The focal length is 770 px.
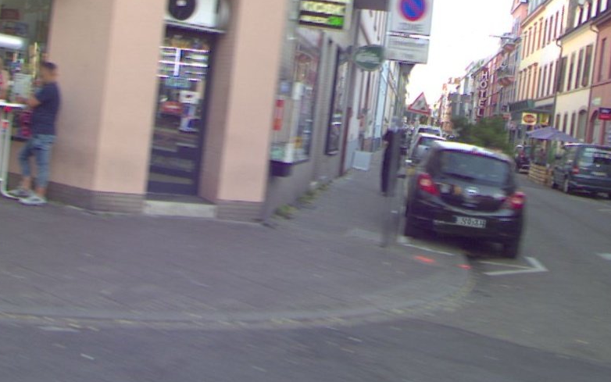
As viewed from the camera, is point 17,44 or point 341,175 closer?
point 17,44

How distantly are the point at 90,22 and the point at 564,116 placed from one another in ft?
150

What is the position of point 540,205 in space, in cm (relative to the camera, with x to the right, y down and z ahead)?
(634, 37, 2095)

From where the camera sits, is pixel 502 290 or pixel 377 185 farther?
pixel 377 185

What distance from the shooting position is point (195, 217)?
9.52m

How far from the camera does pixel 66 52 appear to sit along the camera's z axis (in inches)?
363

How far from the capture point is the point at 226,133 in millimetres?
9658

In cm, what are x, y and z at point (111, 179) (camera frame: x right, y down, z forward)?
(-227, -14, 903)

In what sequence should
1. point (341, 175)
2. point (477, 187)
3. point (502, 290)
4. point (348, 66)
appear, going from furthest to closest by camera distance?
point (341, 175) > point (348, 66) > point (477, 187) > point (502, 290)

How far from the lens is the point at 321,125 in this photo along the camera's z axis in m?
15.6

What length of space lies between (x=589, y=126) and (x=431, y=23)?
3616 centimetres

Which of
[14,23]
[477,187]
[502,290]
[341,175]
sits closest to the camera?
[502,290]

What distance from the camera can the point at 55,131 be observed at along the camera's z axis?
28.9ft

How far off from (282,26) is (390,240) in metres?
3.09

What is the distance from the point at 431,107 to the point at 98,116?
56.3ft

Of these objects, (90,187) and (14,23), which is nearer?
(90,187)

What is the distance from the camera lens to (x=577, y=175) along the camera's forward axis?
93.8ft

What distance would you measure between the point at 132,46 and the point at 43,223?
2267mm

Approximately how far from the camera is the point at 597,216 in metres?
19.8

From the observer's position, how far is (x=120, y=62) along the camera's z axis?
889 centimetres

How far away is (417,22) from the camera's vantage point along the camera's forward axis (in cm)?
957

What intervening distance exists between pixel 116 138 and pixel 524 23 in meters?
68.0

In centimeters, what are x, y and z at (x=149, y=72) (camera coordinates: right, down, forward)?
(-185, -136, 906)
